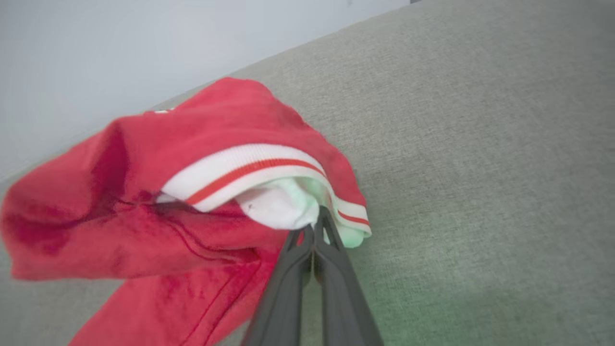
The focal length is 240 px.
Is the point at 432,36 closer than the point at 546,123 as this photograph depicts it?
No

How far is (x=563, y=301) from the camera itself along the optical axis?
0.107 metres

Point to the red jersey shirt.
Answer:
(143, 192)

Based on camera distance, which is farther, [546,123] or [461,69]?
[461,69]

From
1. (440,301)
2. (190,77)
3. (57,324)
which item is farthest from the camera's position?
(190,77)

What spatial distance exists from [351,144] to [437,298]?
0.367ft

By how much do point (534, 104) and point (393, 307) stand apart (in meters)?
0.172

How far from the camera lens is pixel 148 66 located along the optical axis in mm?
416

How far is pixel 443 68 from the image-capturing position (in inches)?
7.91

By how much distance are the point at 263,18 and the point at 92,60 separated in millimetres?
302

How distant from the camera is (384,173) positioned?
164 mm

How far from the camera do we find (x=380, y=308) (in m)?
0.127

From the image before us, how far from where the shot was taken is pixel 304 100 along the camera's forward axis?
0.740 feet

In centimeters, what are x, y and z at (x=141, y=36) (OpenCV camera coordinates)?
(-26.5, -22.0, 37.5)

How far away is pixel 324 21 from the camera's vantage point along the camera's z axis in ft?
1.307

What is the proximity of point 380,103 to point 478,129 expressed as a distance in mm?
73

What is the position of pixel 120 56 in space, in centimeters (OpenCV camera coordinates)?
(-31.5, -19.8, 39.5)

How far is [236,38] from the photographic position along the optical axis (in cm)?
39.9
